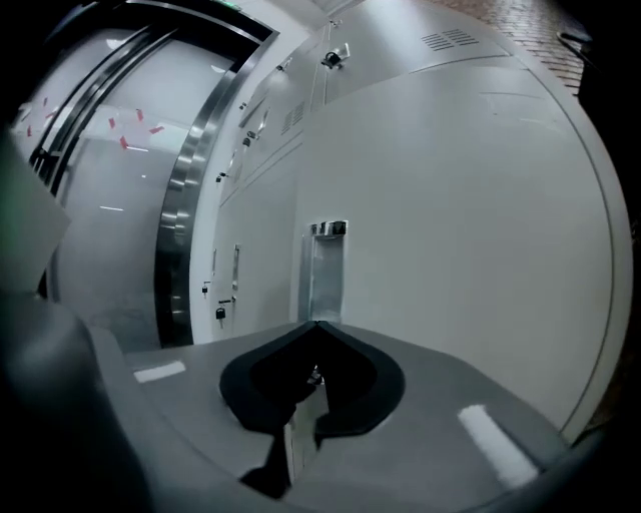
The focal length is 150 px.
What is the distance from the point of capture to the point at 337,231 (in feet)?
0.495

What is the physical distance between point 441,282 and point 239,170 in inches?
21.91

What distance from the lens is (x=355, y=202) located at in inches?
5.52

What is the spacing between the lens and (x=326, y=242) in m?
0.160

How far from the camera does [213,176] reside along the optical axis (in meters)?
0.551

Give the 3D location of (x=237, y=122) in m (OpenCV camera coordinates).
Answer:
(-0.437, -0.690, 0.587)

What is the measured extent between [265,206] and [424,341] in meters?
0.287

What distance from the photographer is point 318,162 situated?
0.591ft

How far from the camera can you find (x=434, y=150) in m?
0.093

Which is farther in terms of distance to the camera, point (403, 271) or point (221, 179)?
point (221, 179)

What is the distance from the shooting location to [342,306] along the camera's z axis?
0.453ft

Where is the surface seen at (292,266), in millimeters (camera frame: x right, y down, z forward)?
(-36, 16, 192)

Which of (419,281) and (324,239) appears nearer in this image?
(419,281)

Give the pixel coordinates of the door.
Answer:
(471,250)

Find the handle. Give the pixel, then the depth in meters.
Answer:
(328,268), 0.154 meters

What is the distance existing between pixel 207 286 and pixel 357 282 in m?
0.645

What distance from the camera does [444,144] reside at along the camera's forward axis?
87 millimetres

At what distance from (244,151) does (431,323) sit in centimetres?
61.7
